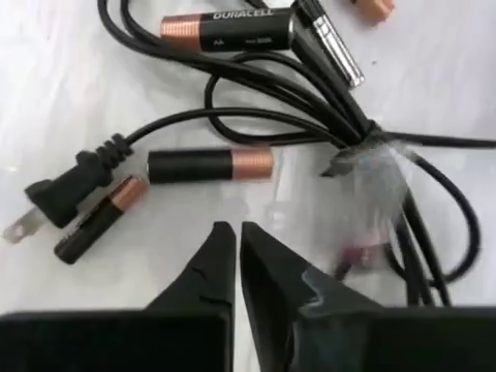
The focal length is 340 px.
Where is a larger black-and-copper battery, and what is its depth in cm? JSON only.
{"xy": [250, 30], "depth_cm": 13.0}
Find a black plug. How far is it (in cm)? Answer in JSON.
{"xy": [57, 195], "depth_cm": 12.7}
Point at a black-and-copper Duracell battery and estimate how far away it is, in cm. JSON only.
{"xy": [100, 218], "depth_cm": 13.7}
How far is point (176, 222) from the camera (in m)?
0.148
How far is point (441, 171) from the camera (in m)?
0.157
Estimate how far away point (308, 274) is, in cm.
7.2
